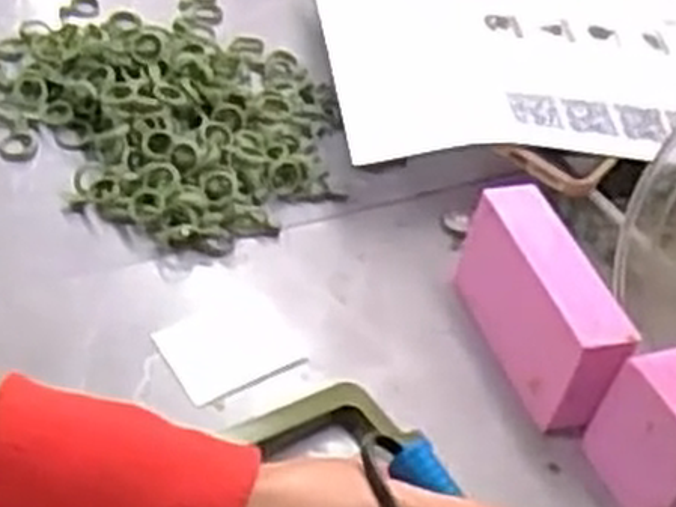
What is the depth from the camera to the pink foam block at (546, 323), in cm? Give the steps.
Opposite edges: (475, 207), (600, 401)
True size across the line of sight ~ 11.8 cm
Size in the image = sqrt((600 - 475)**2 + (401 - 207)**2) = 231 px
Focal length ~ 1150 px
Depth = focal length * true size / size in the image = 1150 * 11.8 / 231 = 58.7 cm
